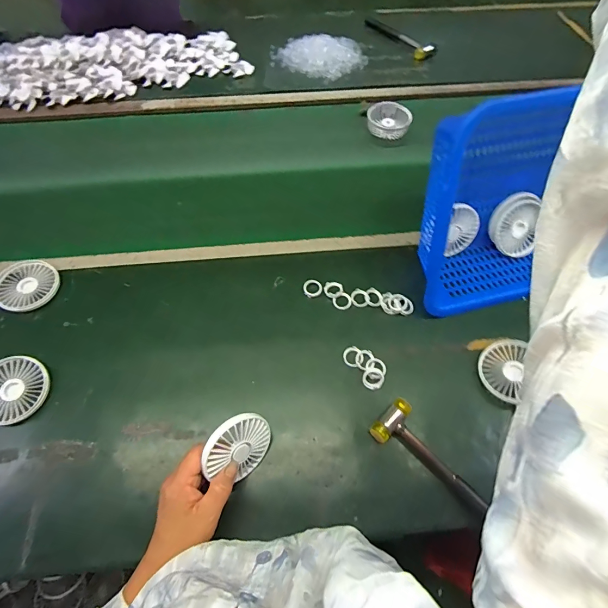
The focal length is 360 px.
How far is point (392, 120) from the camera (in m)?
0.75
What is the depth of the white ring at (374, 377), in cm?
49.5
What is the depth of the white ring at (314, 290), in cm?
56.8
